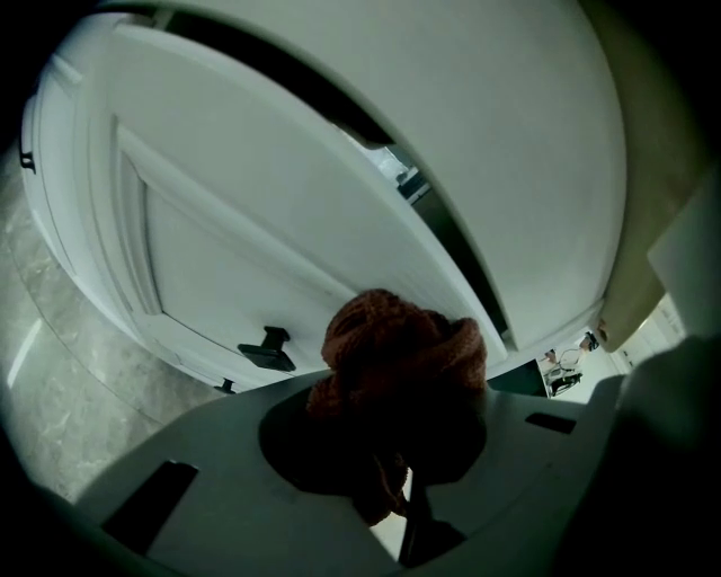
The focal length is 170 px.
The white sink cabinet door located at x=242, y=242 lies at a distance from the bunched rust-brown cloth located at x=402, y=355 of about 0.090 m.
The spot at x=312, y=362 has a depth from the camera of 0.122 m.
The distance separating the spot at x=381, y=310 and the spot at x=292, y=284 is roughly 0.044 m.
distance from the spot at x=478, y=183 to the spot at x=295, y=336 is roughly 0.110 m
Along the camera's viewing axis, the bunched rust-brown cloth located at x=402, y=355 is 0.087 m out.
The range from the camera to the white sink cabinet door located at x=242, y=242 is 0.051 m.
